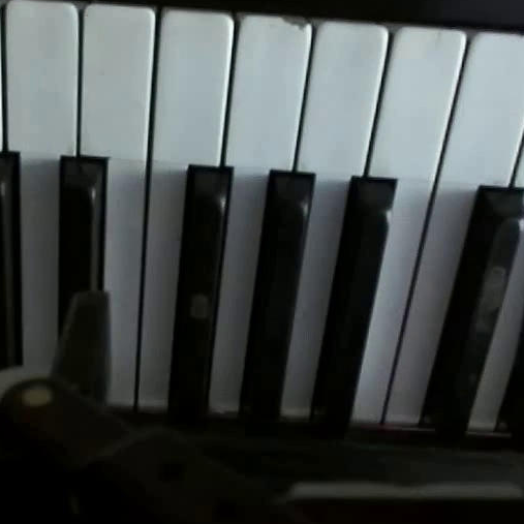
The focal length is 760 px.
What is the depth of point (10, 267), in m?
0.251
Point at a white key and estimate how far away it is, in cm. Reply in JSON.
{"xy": [504, 58], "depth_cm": 22.7}
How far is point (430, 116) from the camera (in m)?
0.235
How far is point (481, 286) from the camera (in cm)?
24.6
